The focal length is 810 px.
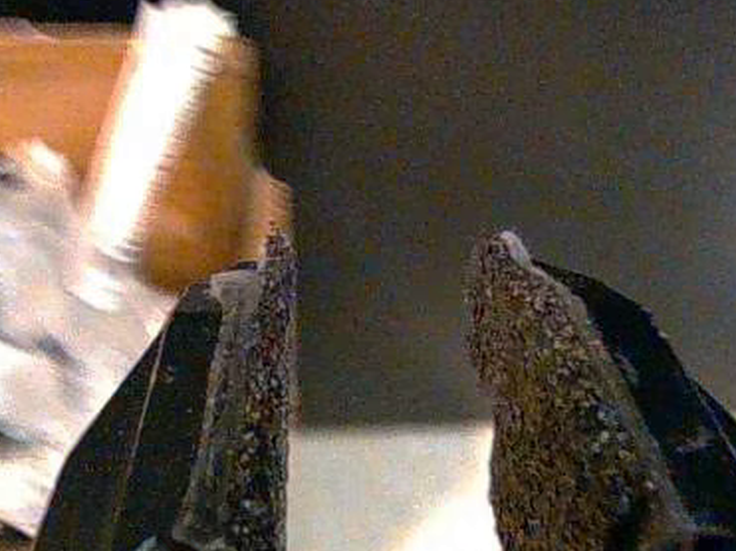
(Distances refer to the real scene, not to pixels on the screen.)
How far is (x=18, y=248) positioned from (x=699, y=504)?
36.4 centimetres

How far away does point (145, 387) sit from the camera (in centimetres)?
7.6

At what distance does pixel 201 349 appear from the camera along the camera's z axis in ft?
0.254

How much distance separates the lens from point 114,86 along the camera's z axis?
0.373 meters

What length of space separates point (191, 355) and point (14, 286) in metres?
0.325

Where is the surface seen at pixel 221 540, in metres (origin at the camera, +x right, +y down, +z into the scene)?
(-0.011, 0.020, 0.063)

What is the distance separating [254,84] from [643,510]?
15.09 inches

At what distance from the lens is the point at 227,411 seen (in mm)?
71

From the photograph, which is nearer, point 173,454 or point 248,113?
point 173,454

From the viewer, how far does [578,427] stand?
0.076m

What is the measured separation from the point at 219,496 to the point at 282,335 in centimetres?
3.3

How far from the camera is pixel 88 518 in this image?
2.57 inches

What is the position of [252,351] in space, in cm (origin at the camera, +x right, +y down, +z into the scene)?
(-1.1, 0.7, 7.8)

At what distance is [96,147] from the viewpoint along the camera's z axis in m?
0.398

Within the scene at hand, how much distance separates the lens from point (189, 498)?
0.209 ft

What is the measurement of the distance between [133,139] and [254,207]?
9.8cm

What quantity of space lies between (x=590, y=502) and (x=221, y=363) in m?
0.035

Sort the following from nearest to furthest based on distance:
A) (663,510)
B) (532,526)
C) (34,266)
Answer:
(663,510) < (532,526) < (34,266)

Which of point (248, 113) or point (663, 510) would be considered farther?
point (248, 113)

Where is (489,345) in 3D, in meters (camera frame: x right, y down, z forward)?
(0.015, 0.009, 0.105)

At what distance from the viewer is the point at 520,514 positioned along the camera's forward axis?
92mm

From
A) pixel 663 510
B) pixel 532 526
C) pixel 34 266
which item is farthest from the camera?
pixel 34 266
